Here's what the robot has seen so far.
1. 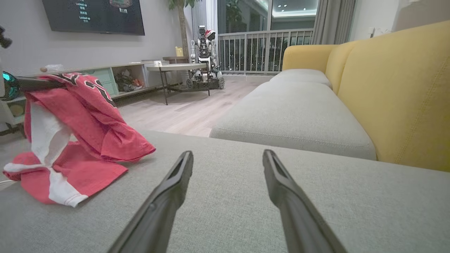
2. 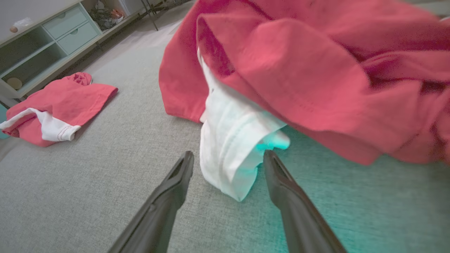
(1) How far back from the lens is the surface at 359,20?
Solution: 4.0 inches
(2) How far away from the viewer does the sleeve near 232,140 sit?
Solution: 3.8 inches
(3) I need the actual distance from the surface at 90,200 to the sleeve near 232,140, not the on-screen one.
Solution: 6.2 inches
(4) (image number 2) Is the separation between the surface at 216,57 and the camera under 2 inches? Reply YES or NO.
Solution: NO
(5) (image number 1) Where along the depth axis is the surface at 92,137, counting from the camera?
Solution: 13.5 inches
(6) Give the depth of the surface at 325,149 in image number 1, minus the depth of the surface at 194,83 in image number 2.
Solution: 14.3 inches
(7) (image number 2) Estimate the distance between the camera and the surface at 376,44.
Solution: 4.0 inches
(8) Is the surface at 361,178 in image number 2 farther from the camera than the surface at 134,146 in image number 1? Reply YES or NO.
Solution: NO
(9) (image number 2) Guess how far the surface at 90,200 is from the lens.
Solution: 6.3 inches
